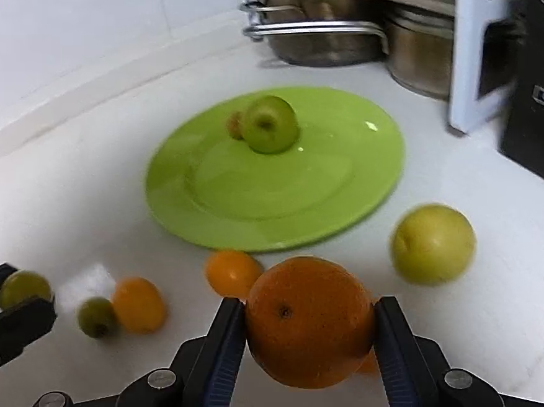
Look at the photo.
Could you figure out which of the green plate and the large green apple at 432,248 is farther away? green plate
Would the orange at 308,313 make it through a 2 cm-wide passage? No.
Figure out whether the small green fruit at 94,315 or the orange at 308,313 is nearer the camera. orange
